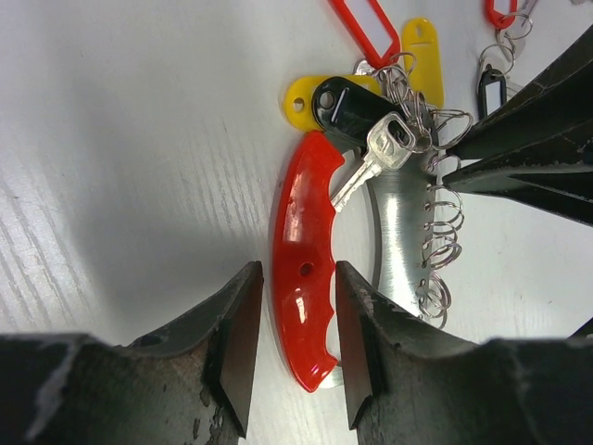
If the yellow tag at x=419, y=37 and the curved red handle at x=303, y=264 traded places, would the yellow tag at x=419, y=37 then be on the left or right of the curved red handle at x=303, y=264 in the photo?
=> Left.
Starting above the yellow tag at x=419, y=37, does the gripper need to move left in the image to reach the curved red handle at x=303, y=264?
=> Yes.
